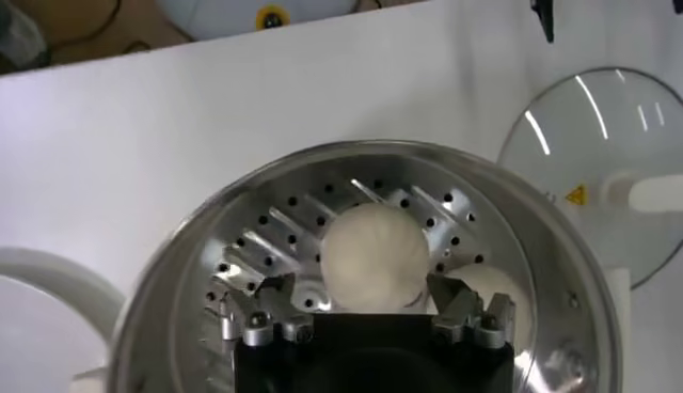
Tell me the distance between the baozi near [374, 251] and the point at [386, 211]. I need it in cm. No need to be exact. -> Best guess: 3 centimetres.
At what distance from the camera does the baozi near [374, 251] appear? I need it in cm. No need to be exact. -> The depth is 25 centimetres.
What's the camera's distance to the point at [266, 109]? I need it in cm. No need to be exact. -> Maybe 37 centimetres.
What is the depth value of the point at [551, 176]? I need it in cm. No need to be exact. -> Roughly 43 centimetres from the viewpoint.
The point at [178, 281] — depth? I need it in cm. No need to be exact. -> Approximately 23 centimetres.
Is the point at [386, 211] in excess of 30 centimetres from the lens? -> no
